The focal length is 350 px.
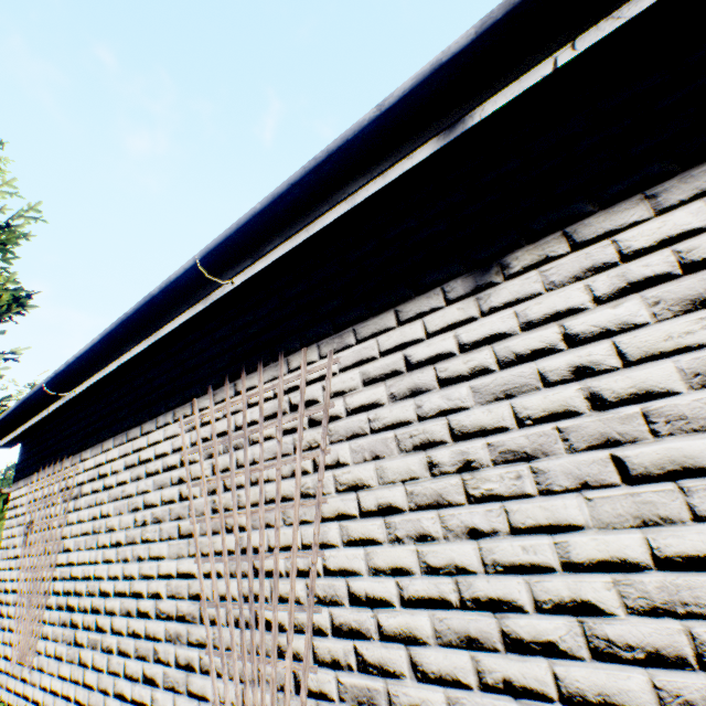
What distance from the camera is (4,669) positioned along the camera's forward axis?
3635 mm

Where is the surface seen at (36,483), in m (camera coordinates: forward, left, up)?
(4.24, 3.80, -1.57)

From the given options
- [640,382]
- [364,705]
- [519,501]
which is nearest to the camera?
[640,382]

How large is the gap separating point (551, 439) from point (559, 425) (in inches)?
2.3

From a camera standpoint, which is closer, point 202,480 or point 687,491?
point 687,491

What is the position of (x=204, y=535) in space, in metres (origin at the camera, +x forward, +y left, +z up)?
(2.24, 0.94, -1.16)

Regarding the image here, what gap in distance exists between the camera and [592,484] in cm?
115

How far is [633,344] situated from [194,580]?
2615mm

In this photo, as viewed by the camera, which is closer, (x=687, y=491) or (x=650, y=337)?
(x=687, y=491)

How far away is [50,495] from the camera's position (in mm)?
3953

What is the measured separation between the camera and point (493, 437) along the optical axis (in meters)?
1.36

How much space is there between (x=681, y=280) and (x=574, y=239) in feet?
1.18

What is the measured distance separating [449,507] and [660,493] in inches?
26.2

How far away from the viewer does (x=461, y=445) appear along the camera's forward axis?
56.1 inches

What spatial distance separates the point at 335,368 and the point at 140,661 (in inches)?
94.5

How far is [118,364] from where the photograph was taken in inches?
128

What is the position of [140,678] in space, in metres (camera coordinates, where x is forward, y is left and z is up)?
(2.30, 1.39, -2.13)

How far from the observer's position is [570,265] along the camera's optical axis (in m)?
1.33

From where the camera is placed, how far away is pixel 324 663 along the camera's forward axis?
1567 mm

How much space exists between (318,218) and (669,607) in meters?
2.05

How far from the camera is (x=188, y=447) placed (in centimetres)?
256

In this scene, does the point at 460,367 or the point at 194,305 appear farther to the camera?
the point at 194,305

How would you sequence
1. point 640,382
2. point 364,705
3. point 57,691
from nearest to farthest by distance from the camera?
point 640,382 → point 364,705 → point 57,691
